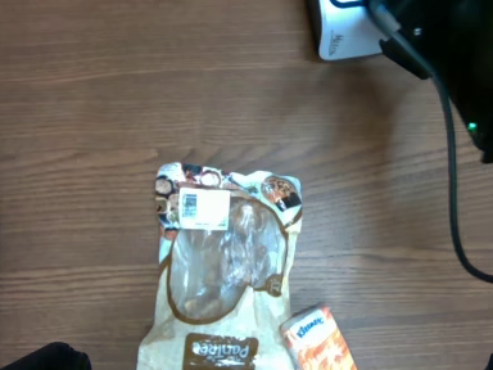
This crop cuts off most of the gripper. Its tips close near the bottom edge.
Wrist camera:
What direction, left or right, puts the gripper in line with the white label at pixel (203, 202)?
left

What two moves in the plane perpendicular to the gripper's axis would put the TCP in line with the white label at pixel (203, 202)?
left 0.081 meters and down 0.092 meters

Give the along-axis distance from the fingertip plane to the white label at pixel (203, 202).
approx. 0.305 meters

